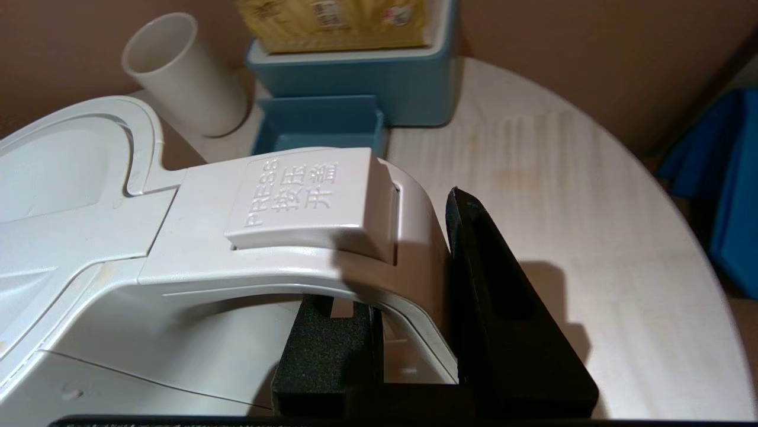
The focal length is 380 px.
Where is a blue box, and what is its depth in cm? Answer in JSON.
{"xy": [411, 76], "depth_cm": 29.2}
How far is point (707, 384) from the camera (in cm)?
22.9
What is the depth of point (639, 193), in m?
0.287
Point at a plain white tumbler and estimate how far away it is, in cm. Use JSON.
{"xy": [204, 107], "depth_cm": 36.8}
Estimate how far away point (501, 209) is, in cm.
30.7
